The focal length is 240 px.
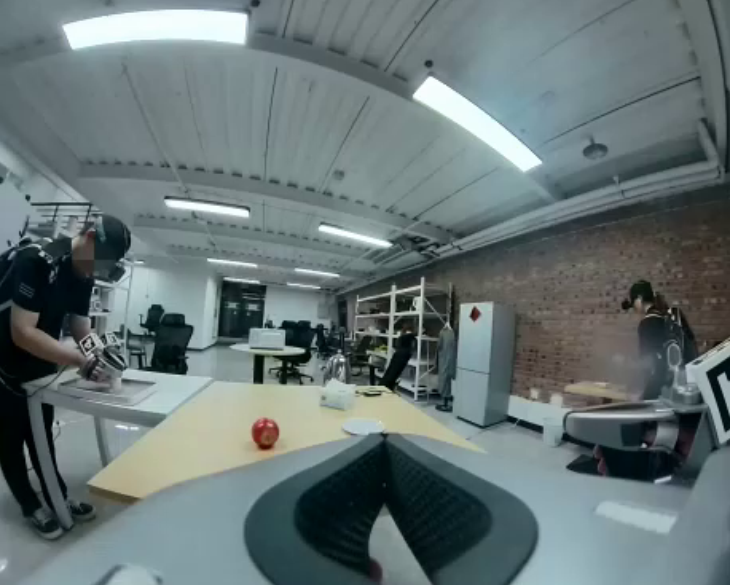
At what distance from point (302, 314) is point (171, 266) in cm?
337.4

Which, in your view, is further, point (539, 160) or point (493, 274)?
point (493, 274)

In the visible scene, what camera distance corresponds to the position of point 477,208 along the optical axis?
10.244ft

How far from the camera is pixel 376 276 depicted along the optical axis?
579.6 cm

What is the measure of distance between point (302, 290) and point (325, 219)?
2.541m

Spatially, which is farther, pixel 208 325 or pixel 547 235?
pixel 208 325

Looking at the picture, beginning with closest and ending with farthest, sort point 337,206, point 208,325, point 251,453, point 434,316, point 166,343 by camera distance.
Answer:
point 251,453, point 166,343, point 337,206, point 434,316, point 208,325

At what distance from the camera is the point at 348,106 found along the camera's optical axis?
1778 millimetres

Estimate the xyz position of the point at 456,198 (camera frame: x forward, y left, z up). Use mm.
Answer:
(2993, -1192, 1266)

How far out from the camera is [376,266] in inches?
223.29

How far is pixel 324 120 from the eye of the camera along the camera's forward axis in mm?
1953

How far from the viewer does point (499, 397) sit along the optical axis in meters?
2.530

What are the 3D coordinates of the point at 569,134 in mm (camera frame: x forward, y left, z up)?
(1527, -1753, 1452)

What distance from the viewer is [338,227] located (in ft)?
11.451

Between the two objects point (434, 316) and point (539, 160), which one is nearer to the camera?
point (539, 160)

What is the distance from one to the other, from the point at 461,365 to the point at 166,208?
5.320 metres

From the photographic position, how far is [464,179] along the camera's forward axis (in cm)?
256.9

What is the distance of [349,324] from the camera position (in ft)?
18.179

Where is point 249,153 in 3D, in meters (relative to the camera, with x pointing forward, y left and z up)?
(2.390, 1.273, 1.548)

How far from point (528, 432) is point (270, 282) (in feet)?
18.840

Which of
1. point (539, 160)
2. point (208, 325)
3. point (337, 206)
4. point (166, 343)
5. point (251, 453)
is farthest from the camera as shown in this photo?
point (208, 325)

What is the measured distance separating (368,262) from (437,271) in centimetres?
172.4

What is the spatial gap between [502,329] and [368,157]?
249.0 cm
